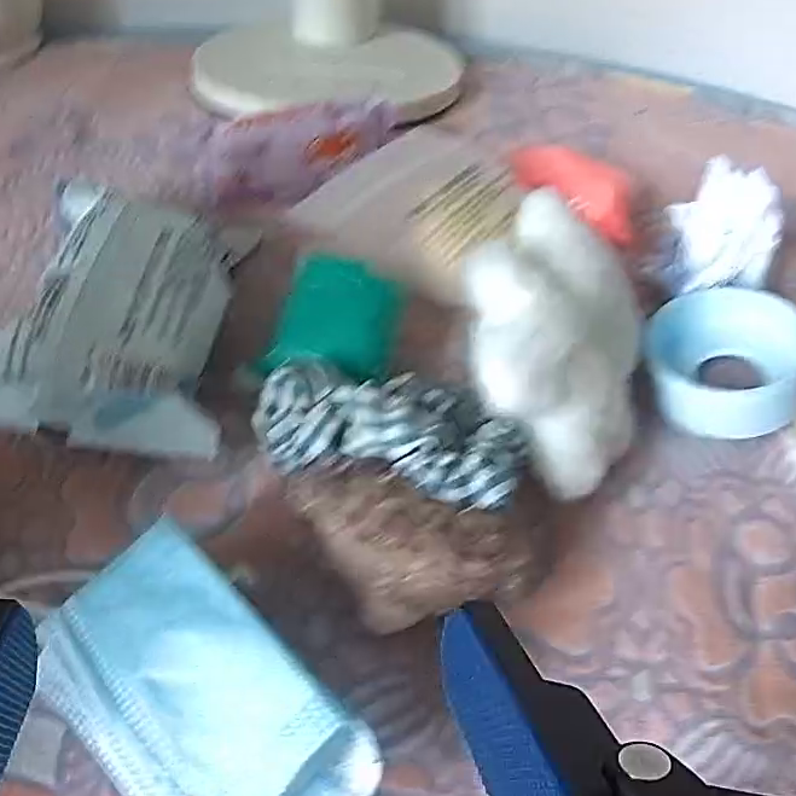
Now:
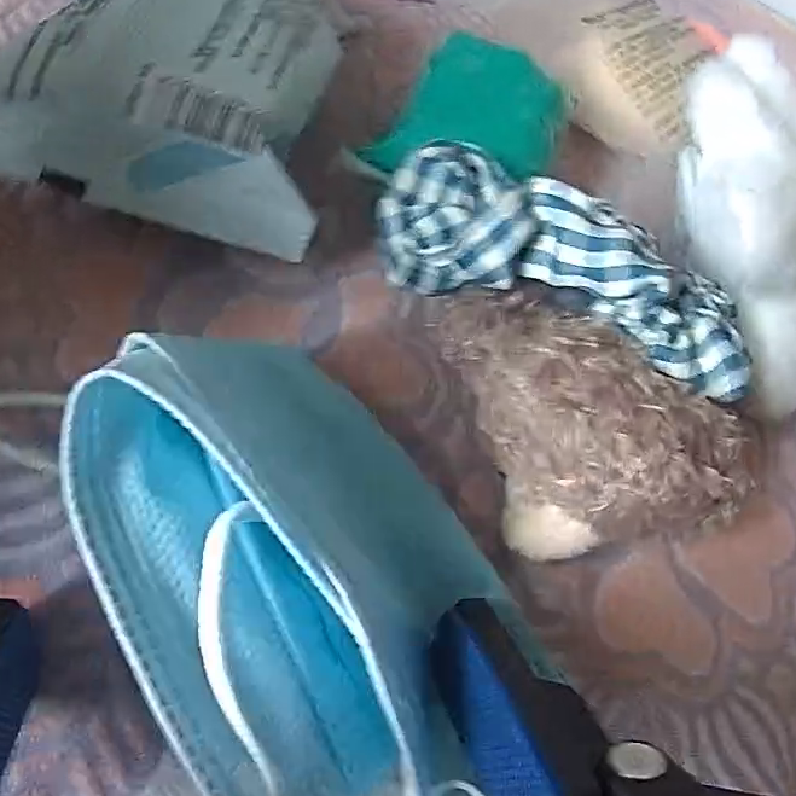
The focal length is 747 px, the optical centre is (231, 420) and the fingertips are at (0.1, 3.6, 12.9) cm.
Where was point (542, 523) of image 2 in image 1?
[376, 611]
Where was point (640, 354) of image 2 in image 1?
[418, 493]
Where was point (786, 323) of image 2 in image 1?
[564, 429]
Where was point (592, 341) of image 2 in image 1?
[381, 492]
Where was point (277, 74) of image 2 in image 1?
[179, 332]
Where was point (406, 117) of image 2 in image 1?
[283, 329]
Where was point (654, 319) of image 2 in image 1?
[431, 464]
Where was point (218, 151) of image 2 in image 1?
[144, 400]
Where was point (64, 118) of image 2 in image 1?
[45, 390]
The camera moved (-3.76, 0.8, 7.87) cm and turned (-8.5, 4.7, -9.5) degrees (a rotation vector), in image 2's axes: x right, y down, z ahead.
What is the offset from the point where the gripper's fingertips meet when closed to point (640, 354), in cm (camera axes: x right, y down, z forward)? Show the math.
In image 1: (418, 493)
Lens distortion: too large to triangulate
Depth ≈ 11.2 cm
Right of the camera ≈ 6.9 cm
Down from the camera ≈ -1.1 cm
From the fingertips = (right, down, depth) − fingertips = (6.9, -1.1, 11.2) − (0.1, 3.6, 12.9) = (6.8, -4.7, -1.7) cm
Would the fingertips close on that exact spot? no
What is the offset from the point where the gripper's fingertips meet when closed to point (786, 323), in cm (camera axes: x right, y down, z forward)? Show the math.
In image 1: (564, 429)
Lens distortion: too large to triangulate
Depth ≈ 12.1 cm
Right of the camera ≈ 11.4 cm
Down from the camera ≈ -2.0 cm
From the fingertips = (right, down, depth) − fingertips = (11.4, -2.0, 12.1) − (0.1, 3.6, 12.9) = (11.3, -5.6, -0.8) cm
Would the fingertips close on that exact spot? no
